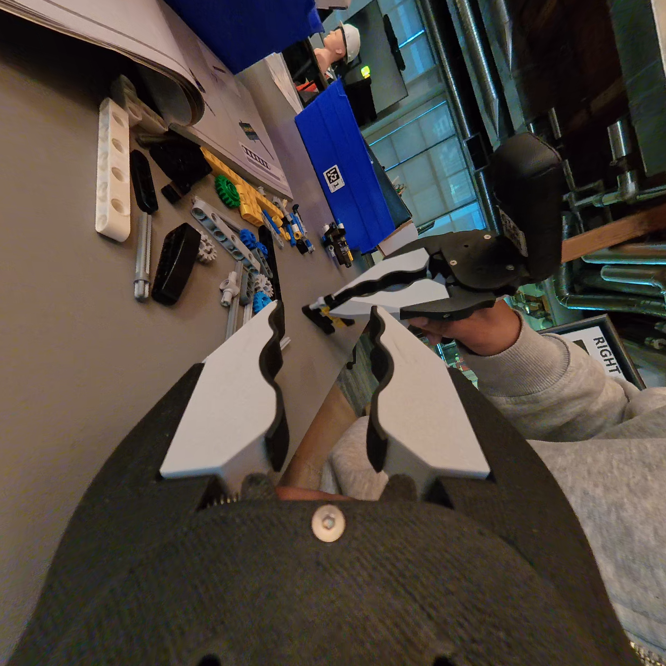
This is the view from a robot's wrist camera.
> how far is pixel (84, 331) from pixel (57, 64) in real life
approx. 11.4 centimeters
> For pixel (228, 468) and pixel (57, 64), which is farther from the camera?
pixel (57, 64)
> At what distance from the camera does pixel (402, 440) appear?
approx. 6.9 centimeters
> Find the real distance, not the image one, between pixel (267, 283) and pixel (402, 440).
approx. 15.6 centimeters
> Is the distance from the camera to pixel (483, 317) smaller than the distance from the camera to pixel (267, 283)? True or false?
false
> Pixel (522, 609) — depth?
approx. 4.1 centimeters
